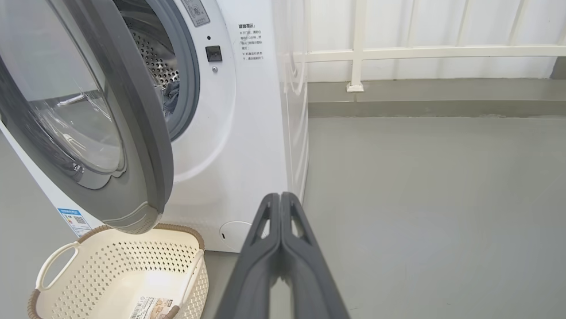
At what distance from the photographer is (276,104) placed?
0.392m

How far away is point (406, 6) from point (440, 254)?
0.860 metres

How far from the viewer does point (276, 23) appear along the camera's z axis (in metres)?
0.345

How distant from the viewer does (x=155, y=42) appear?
40.0 centimetres

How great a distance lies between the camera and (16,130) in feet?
1.484

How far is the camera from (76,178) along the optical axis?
44.7cm

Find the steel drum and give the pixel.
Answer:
[157,60]

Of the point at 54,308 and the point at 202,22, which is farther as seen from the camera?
the point at 54,308

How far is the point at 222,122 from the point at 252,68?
4.33 inches

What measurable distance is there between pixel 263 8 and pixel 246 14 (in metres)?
0.022

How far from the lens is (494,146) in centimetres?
90.0

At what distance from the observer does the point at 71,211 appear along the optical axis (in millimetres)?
618

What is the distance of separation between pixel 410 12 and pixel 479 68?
15.60 inches

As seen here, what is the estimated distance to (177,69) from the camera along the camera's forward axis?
0.411 m

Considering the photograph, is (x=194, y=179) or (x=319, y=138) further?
(x=319, y=138)

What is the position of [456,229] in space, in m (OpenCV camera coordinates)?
(0.381, 0.155, 0.633)

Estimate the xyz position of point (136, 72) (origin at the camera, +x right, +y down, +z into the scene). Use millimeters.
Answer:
(-120, -71, 222)

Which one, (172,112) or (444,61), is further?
(444,61)
